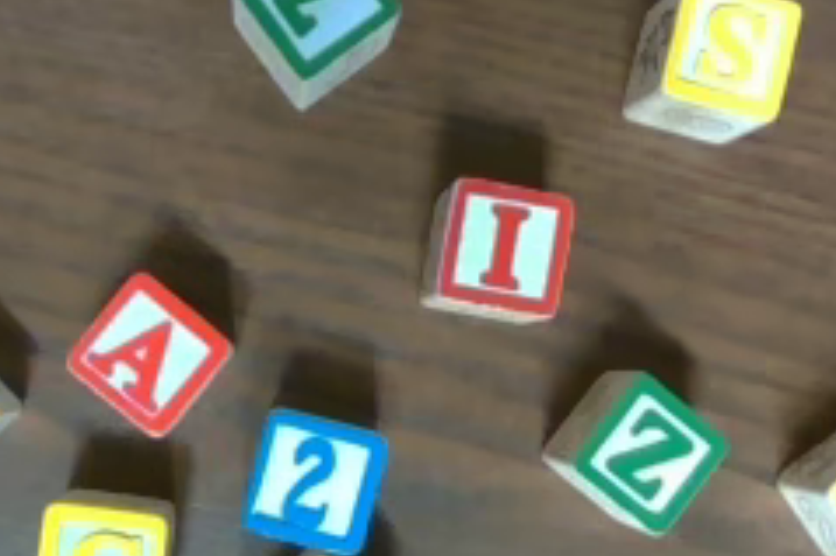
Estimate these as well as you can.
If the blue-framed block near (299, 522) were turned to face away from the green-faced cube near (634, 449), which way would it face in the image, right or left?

Left.

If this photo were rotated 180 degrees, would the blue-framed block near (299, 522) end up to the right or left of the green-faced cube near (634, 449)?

Right.

